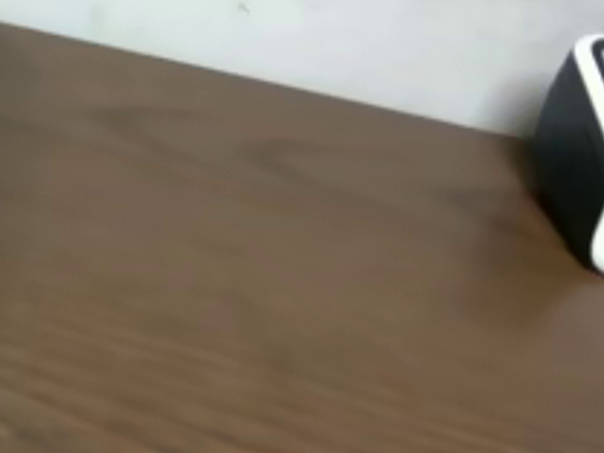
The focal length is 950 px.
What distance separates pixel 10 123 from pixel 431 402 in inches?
9.96

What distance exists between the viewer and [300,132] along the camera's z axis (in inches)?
22.81

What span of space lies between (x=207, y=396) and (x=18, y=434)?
0.254 feet

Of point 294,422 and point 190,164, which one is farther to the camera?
point 190,164

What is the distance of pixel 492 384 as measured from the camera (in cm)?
42.8

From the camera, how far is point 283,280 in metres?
0.445

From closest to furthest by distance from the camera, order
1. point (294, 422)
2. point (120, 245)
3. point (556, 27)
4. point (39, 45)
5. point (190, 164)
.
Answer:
point (294, 422) → point (120, 245) → point (190, 164) → point (39, 45) → point (556, 27)

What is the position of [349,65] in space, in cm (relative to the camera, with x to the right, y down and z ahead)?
(2.7, -10.3, 62.8)

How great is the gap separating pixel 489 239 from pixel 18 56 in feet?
0.948

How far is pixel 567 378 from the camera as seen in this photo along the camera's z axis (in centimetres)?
44.9

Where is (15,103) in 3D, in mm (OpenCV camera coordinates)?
(-158, -69, 508)

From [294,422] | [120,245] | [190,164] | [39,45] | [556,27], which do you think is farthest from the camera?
[556,27]

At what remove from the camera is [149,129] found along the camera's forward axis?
0.525 meters

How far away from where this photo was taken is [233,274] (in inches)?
17.10

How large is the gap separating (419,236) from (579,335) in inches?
3.42

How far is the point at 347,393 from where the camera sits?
1.288 feet

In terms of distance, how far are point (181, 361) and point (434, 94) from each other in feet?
1.067

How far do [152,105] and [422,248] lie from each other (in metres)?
0.172

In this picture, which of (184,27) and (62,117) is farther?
(184,27)

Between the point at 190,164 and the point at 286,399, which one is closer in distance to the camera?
the point at 286,399

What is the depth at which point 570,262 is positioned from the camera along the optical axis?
21.20 inches

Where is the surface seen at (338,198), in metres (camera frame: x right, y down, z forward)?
(0.016, -0.015, 0.523)

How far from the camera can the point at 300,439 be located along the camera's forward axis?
362 mm
